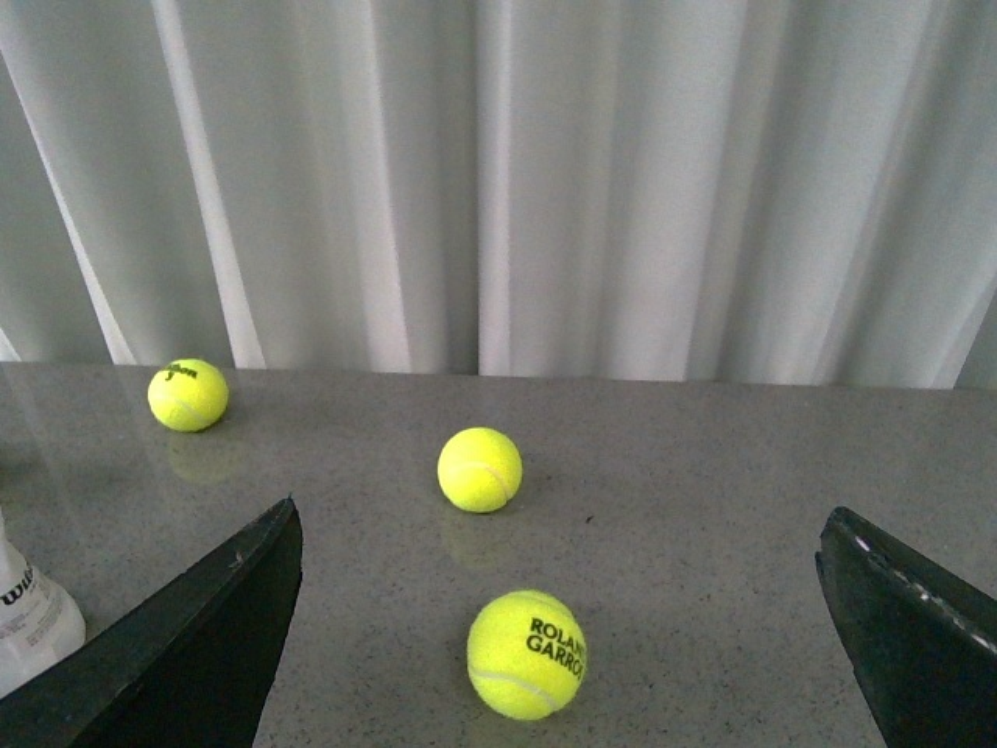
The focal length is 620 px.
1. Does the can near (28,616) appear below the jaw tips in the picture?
Yep.
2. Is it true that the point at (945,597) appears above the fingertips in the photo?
Nope.
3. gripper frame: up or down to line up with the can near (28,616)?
Move down.
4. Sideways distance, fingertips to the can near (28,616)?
I'd say 11.0 in to the left.
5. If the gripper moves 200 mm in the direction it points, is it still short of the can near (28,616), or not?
Nope
